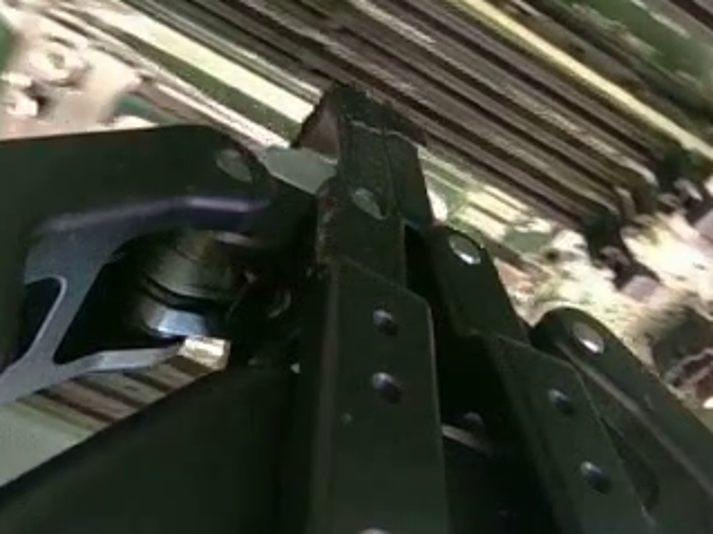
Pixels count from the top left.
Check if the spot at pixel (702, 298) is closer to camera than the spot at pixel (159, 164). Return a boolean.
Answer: False
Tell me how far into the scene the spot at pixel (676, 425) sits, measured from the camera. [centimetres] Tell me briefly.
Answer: It's roughly 11.0 cm from the lens.
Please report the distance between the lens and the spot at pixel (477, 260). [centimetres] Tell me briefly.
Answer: It's about 12.6 cm away.
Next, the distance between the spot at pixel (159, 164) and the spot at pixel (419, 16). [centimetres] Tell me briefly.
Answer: I get 7.7 cm.
